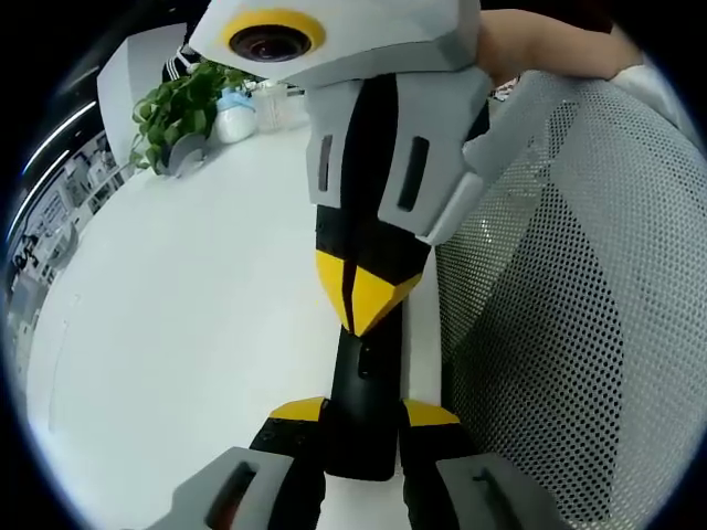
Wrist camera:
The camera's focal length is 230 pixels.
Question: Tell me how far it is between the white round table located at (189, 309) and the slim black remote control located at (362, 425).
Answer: Roughly 6.7 in.

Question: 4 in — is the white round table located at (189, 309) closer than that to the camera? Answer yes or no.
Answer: no

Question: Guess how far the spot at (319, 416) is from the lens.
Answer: Roughly 3.4 in.

